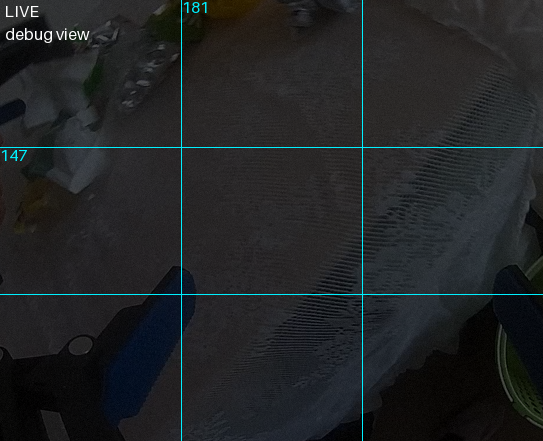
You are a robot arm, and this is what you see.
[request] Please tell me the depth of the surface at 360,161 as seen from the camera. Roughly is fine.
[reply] 19 centimeters.
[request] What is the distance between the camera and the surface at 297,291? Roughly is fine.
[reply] 20 centimeters.
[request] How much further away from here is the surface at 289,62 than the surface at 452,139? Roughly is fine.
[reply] 6 centimeters.
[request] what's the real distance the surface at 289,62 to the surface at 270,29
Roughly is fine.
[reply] 5 centimeters.
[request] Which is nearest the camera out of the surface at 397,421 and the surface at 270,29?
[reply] The surface at 270,29.
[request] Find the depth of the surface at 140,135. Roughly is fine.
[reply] 30 centimeters.
